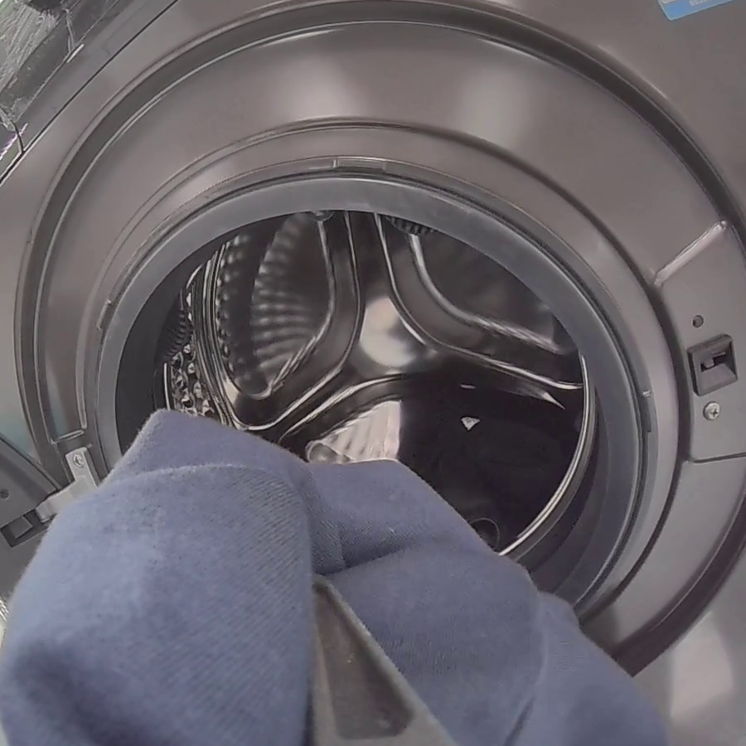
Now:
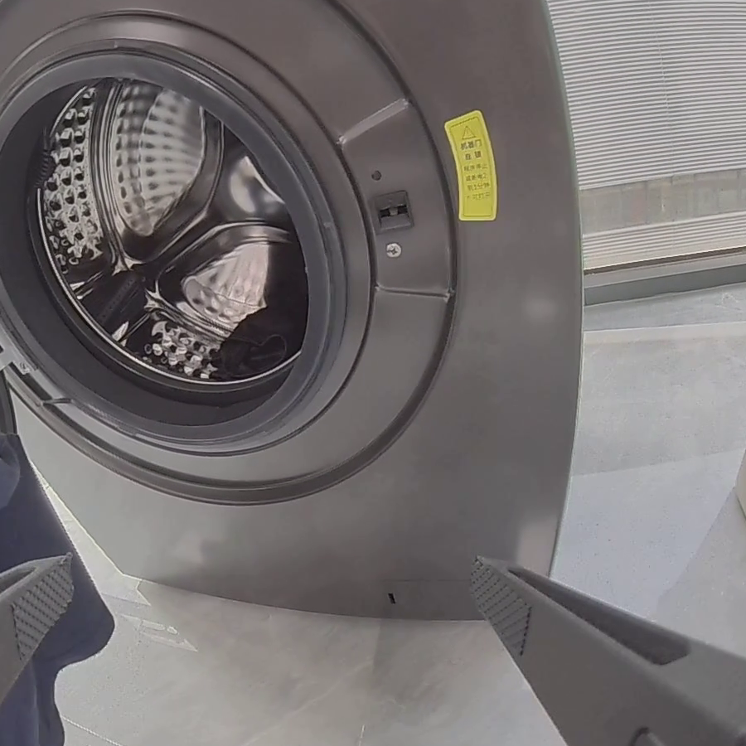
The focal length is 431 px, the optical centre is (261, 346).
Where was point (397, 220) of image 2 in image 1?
[719, 373]
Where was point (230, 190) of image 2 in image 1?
[361, 342]
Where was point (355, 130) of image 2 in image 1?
[673, 265]
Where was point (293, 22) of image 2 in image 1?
[590, 129]
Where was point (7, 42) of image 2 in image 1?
[149, 167]
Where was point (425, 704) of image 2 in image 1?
out of view
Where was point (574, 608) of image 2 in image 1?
on the gripper
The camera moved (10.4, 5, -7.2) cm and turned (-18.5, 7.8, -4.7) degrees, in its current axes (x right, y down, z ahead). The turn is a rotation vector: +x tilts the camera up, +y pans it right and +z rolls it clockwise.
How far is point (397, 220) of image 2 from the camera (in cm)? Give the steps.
Match in image 1: (719, 373)
Lens distortion: too large to triangulate
Depth by eye ≈ 22.8 cm
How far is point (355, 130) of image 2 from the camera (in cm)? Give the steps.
Match in image 1: (673, 265)
Lens distortion: too large to triangulate
Depth by eye ≈ 21.1 cm
